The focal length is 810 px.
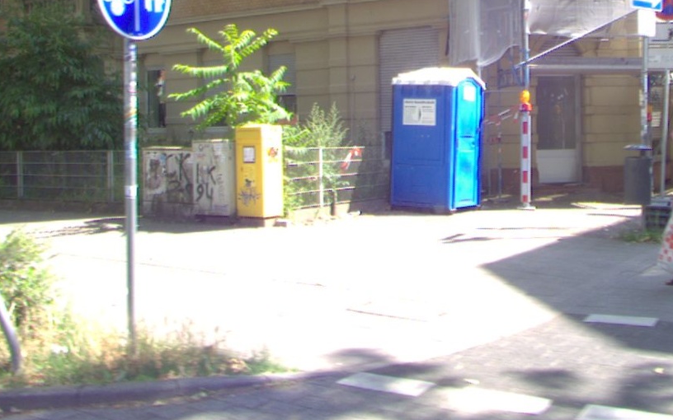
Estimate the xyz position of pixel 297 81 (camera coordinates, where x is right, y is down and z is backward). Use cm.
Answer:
(-91, -296, -1922)

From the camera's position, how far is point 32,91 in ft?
49.5

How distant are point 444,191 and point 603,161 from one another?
5428mm

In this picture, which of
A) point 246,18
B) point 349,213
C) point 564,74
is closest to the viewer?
point 349,213

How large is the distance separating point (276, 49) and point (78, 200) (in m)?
6.90

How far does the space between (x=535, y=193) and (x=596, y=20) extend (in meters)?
3.71

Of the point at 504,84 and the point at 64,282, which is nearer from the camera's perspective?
the point at 64,282

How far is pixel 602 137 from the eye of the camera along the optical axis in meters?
16.4

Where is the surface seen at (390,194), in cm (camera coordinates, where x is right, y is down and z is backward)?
(91, -25, -1338)

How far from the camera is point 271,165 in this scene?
1116 centimetres

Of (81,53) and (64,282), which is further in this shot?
(81,53)

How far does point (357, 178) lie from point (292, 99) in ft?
19.1

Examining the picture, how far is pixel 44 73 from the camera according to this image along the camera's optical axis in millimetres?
14899

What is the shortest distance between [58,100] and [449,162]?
836 centimetres

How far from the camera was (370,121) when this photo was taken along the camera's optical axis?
58.0ft

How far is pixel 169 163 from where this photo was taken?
12194 millimetres

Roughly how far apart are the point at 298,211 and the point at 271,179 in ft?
2.45

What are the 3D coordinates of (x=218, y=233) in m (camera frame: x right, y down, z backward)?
(-1.49, 0.28, -10.74)

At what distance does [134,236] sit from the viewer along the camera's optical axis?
10932mm

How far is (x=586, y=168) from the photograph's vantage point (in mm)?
16440

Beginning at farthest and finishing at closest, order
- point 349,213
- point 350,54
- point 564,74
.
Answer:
point 350,54 → point 564,74 → point 349,213

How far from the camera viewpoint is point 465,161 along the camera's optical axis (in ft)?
42.6
